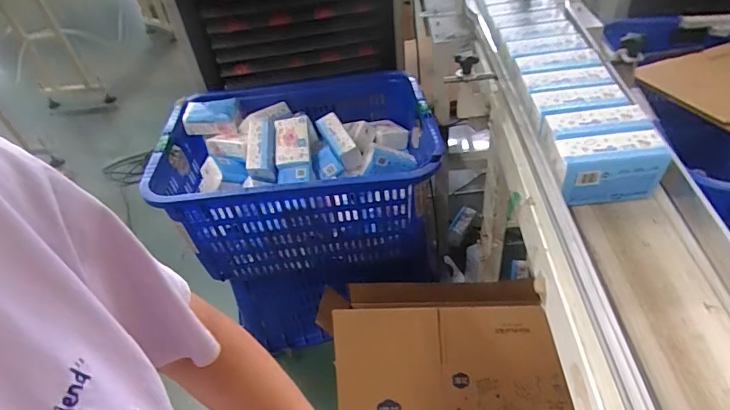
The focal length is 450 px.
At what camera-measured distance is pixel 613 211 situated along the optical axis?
0.644 m

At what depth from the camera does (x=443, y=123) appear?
118.0cm

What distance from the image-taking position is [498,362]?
1055 millimetres

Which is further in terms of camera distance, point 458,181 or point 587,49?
point 458,181

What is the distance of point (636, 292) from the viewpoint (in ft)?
1.813

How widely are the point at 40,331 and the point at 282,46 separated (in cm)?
115.1

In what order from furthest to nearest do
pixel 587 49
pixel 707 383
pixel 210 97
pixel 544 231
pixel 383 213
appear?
pixel 210 97 > pixel 383 213 > pixel 587 49 > pixel 544 231 > pixel 707 383

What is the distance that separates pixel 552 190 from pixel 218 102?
0.906 metres

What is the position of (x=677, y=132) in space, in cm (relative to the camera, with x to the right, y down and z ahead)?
(76.0, -17.6, 110.3)

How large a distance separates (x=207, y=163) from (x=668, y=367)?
1.006 m

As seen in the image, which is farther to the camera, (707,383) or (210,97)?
(210,97)

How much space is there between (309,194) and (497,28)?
51.2cm

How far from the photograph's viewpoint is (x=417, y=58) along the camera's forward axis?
1639 mm

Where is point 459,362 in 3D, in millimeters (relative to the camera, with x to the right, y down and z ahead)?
(222, 371, 1066)

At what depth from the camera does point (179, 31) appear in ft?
4.513

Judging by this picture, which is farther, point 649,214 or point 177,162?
point 177,162

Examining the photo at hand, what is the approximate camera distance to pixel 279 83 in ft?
4.070

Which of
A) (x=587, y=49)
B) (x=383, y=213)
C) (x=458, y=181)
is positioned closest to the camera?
(x=587, y=49)

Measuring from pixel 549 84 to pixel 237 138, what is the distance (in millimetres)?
817

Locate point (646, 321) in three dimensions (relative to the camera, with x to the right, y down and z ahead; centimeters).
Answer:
(32.7, 13.5, 52.7)

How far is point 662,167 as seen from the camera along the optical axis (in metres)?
0.604

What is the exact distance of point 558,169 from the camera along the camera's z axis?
2.029 feet

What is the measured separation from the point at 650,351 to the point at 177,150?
3.826 feet
